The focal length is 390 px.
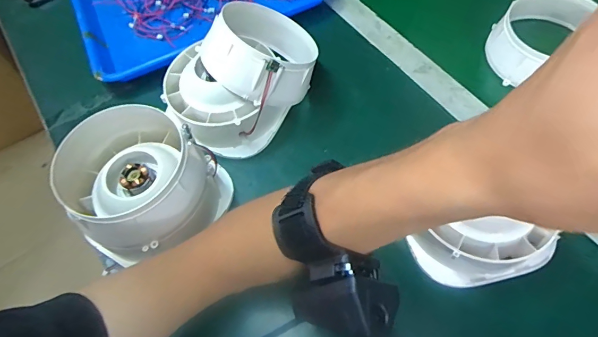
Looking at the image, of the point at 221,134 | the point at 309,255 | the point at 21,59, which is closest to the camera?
the point at 309,255

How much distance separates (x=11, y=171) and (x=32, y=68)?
40.98 inches

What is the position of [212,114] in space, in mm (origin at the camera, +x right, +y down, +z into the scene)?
(-91, -57, 414)

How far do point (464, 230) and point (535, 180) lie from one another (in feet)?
0.764

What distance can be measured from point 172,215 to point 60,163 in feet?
0.358

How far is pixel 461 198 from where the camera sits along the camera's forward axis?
154 millimetres

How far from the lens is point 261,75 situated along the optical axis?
0.390 m

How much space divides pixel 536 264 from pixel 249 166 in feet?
0.997

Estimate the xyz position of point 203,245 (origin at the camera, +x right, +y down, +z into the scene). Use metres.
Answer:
(-0.072, 0.058, 0.298)

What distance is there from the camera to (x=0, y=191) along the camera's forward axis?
1314 millimetres

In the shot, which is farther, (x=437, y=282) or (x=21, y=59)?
(x=21, y=59)

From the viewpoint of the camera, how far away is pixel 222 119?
16.39 inches

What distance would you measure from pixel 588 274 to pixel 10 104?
60.84 inches

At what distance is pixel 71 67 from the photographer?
19.41 inches

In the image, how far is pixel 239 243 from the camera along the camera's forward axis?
29.8 centimetres

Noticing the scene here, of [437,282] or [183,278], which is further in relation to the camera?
[437,282]

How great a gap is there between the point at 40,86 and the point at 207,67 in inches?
9.40

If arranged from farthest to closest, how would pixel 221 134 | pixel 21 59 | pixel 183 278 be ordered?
pixel 21 59 → pixel 221 134 → pixel 183 278

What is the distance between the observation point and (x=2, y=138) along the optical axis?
1.362 meters

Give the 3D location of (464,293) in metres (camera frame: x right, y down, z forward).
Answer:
(0.151, 0.114, 0.358)

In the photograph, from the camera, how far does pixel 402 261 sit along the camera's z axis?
0.372 metres

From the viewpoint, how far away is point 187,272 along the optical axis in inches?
11.32
